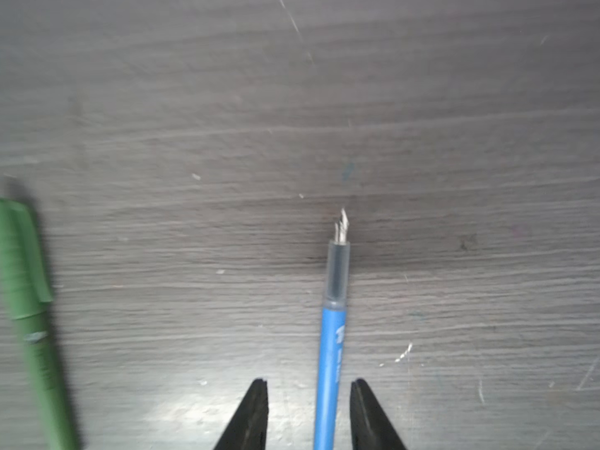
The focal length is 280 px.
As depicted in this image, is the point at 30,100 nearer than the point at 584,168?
No

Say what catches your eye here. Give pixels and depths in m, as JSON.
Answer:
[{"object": "dark green cap", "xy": [15, 249], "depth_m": 0.143}, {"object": "dark green pen", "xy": [39, 370], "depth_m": 0.146}, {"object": "blue pen", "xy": [331, 370], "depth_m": 0.132}]

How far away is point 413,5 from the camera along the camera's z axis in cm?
13.2

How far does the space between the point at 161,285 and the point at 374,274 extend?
0.363 feet

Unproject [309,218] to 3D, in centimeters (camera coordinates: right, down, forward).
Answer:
(0.5, -0.3, 14.0)

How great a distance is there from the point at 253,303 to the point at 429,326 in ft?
0.299

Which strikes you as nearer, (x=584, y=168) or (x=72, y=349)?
(x=584, y=168)

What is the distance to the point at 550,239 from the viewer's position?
0.131m

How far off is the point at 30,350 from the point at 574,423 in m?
0.280

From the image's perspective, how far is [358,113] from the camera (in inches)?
5.35

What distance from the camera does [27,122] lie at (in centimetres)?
15.0

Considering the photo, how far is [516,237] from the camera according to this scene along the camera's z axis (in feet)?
0.433

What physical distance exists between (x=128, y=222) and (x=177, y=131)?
51mm

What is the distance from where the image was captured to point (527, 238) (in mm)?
132

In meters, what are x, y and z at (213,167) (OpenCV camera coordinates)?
(-0.044, -0.027, 0.143)

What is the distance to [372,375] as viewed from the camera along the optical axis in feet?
0.463

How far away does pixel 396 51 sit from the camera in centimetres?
13.3
